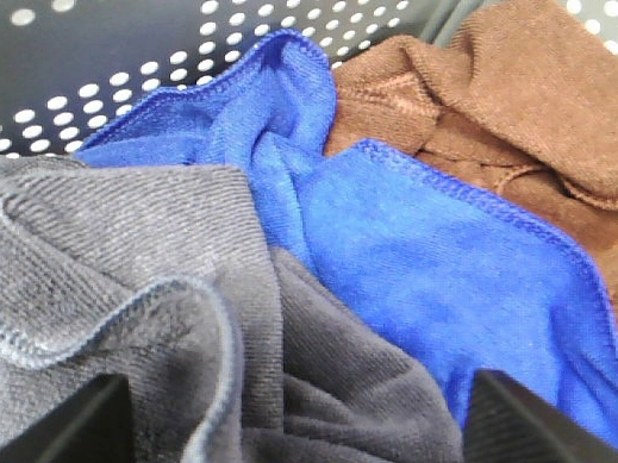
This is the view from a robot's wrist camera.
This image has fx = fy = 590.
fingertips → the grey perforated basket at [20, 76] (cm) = 11.8
